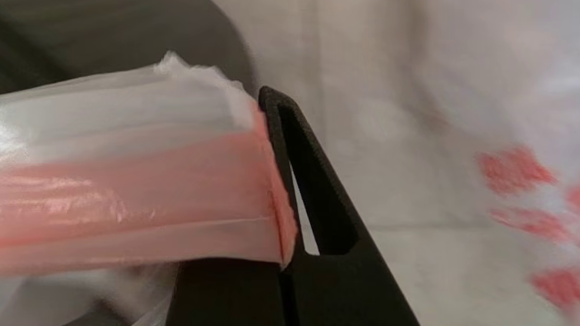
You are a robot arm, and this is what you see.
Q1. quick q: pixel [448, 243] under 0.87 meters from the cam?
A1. Yes

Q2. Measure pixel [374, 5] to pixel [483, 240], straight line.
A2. 0.193 meters

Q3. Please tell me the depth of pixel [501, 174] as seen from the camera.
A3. 0.245 meters

